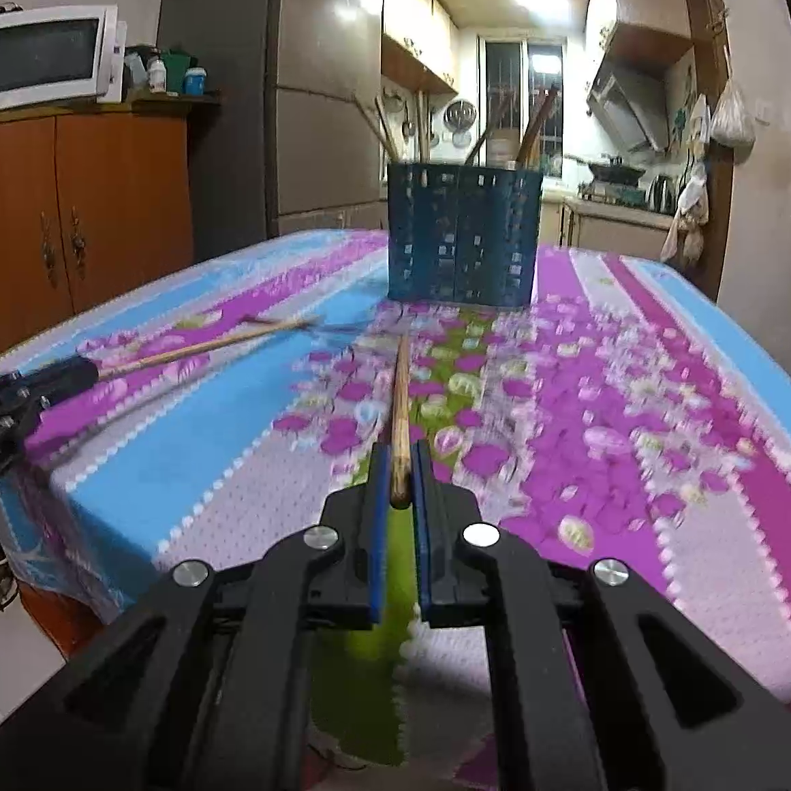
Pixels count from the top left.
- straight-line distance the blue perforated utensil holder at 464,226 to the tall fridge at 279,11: 94 cm
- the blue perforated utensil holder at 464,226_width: 14 cm
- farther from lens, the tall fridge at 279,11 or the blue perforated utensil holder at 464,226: The tall fridge
